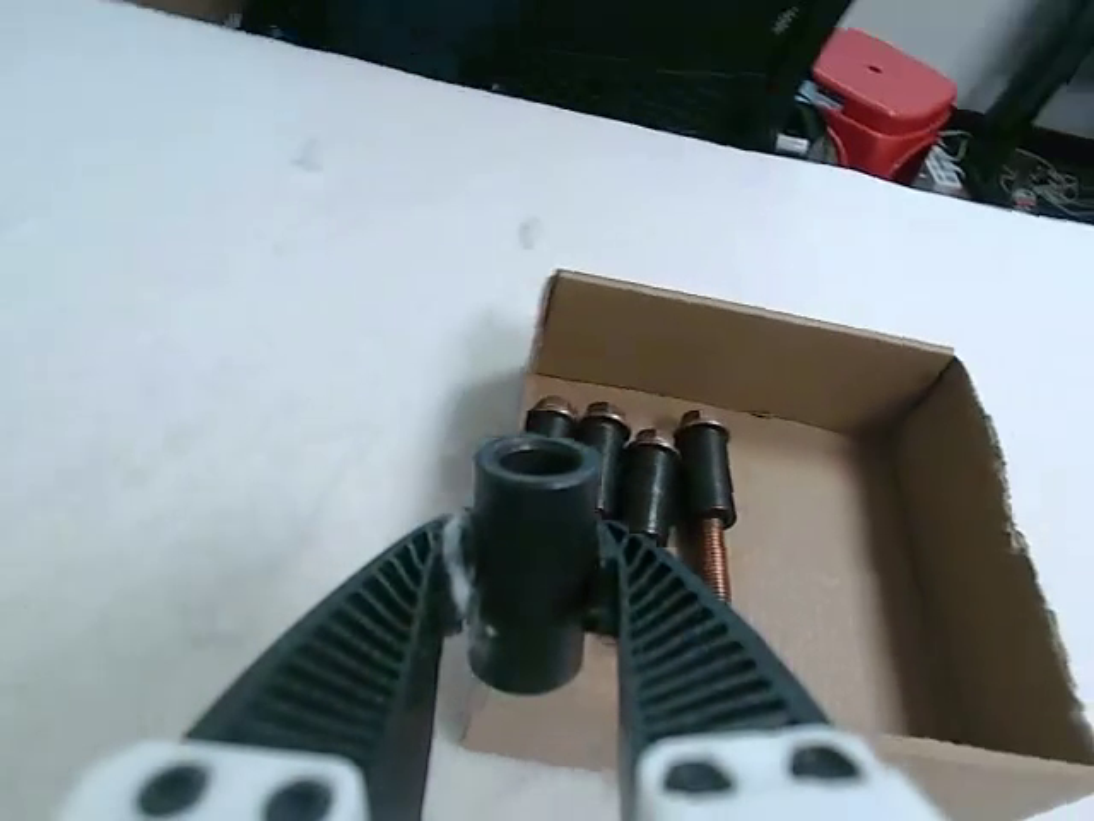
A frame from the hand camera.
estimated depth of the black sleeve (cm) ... 12.0
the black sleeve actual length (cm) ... 4.3
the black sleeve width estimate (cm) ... 2.2
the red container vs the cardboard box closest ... cardboard box
